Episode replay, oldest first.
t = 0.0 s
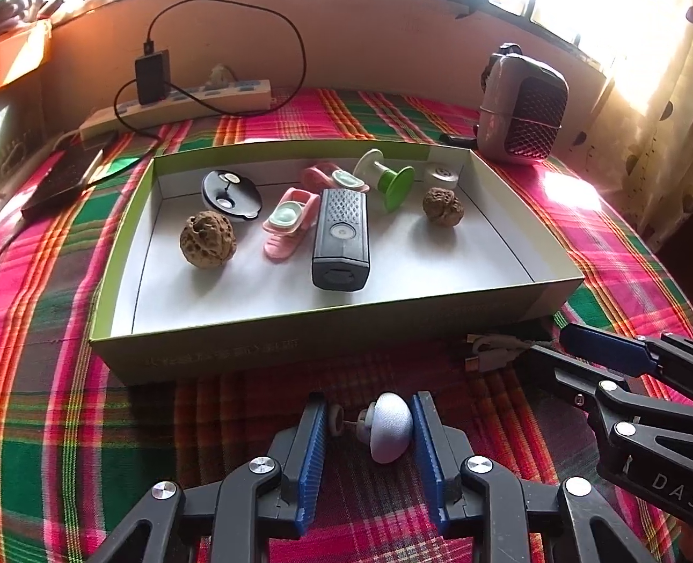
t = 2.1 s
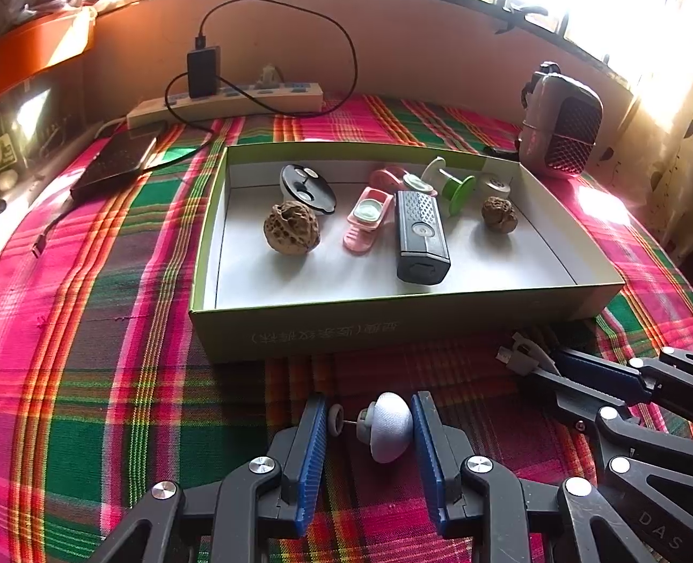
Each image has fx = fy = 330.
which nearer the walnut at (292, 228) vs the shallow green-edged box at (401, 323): shallow green-edged box
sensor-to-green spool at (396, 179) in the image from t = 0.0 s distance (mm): 201
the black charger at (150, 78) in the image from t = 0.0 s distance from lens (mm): 298
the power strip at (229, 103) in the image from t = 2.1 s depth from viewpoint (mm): 347
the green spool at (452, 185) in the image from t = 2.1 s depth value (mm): 219
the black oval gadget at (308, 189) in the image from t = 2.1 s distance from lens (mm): 203
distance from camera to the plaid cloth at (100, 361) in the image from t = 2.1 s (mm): 127
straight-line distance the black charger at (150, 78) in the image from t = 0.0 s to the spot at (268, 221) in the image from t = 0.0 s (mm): 329
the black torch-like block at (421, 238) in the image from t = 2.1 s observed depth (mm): 171
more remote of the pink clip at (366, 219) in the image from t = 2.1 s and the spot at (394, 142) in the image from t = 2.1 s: spot at (394, 142) in the image from t = 2.1 s
